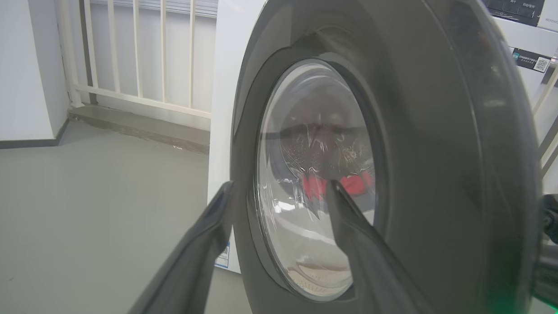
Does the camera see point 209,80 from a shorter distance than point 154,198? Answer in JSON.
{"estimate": false}
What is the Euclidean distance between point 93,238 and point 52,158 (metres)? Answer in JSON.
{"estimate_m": 0.766}
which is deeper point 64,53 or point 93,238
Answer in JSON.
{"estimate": "point 64,53"}
